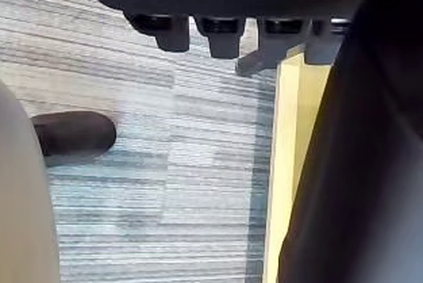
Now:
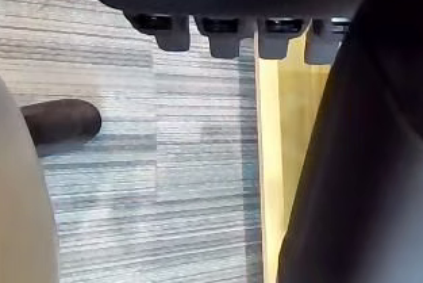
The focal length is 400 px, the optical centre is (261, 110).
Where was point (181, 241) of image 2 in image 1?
[180, 266]
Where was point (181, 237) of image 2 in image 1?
[181, 262]
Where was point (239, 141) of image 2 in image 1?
[251, 169]
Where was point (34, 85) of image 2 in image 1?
[55, 95]
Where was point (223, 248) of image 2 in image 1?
[222, 278]
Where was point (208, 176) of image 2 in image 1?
[215, 202]
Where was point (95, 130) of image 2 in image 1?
[108, 145]
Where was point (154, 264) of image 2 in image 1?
out of view
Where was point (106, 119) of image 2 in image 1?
[121, 135]
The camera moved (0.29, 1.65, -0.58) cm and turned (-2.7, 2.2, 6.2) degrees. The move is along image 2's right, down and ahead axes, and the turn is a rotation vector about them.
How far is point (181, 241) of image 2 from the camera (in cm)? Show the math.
In image 1: (180, 266)
Lens distortion: small
Corrected for the turn = (180, 266) rotated by (2.7, -2.2, -6.2) degrees = (182, 254)
Disparity in y = 254 − 241 = 13 px
Pixels from centre = 254 − 110 = 144 px
Depth = (focal length × move down − pixels from centre × move ahead) ÷ disparity = (400 × 1.65 − 144 × (-0.58)) ÷ 13 = (660 − (-83.52)) ÷ 13 = 743.52 ÷ 13 = 57.2 cm
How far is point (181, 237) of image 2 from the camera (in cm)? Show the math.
In image 1: (181, 262)
Lens distortion: small
Corrected for the turn = (181, 262) rotated by (2.7, -2.2, -6.2) degrees = (182, 250)
Disparity in y = 250 − 237 = 13 px
Pixels from centre = 250 − 110 = 140 px
Depth = (focal length × move down − pixels from centre × move ahead) ÷ disparity = (400 × 1.65 − 140 × (-0.58)) ÷ 13 = (660 − (-81.2)) ÷ 13 = 741.2 ÷ 13 = 57.0 cm
